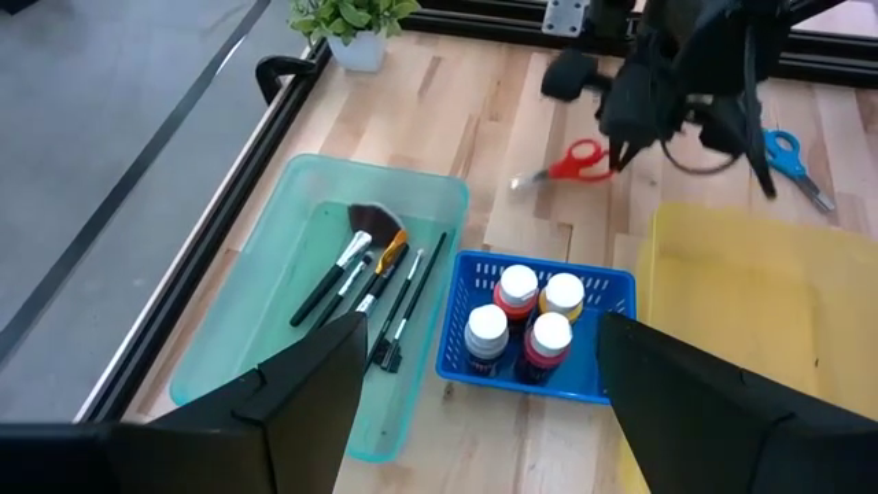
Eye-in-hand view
The planar move that aligns the end effector with the blue basket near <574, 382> is 10.4 cm right and 18.5 cm down.
Aligning the fingers with the white cap near <553, 334>, as seen in the wrist camera, takes a vertical move of 10.4 cm down.
The forward offset of the blue basket from the gripper's fingertips along the tool axis is 23.0 cm.
Along the gripper's pointing direction, the white cap near <553, 334> lies ahead of the fingertips by 17.5 cm.
The straight-line distance between the gripper tips and the green tray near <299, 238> is 40.4 cm.
